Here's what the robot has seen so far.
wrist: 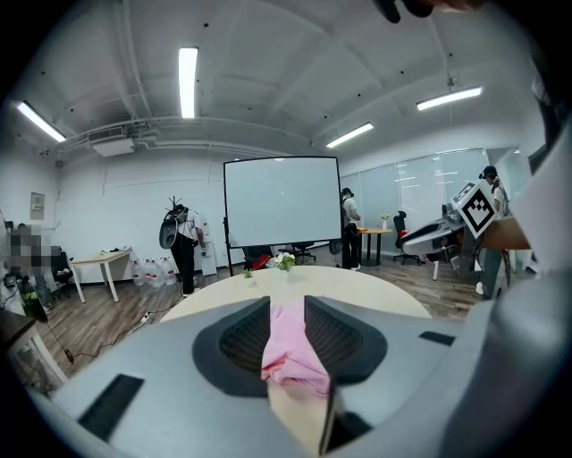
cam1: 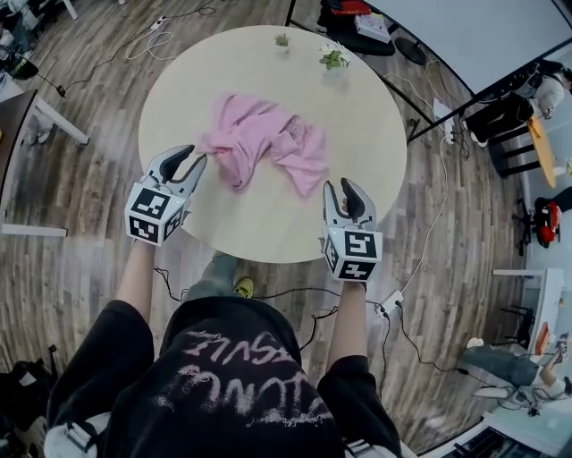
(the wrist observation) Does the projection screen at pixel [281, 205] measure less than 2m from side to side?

Yep

